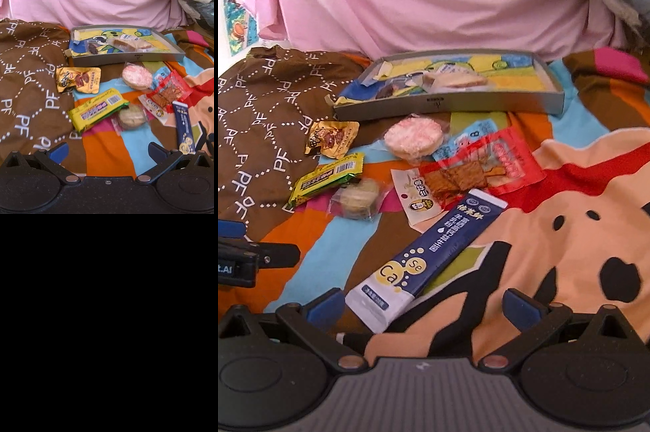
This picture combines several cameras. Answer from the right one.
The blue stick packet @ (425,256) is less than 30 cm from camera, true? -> Yes.
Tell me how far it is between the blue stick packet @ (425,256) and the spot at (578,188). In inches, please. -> 6.8
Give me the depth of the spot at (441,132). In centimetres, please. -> 29.7
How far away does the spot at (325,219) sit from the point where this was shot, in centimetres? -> 26.7
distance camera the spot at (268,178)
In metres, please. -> 0.297
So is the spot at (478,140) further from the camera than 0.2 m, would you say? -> Yes.
